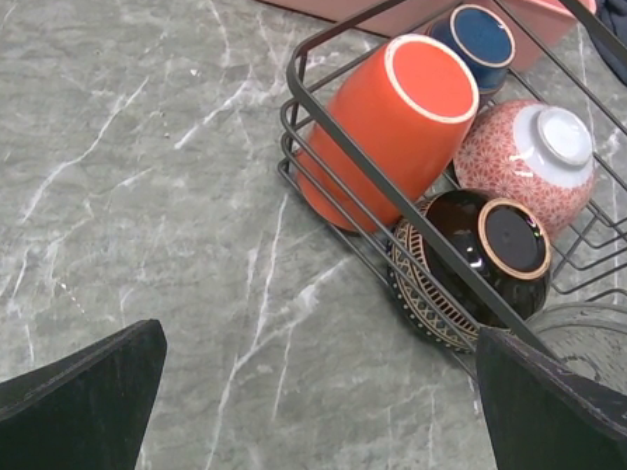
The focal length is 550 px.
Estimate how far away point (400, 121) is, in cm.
27.9
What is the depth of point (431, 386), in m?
0.365
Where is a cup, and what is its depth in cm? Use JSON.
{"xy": [474, 32], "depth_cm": 35.4}
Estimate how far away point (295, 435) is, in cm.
31.9
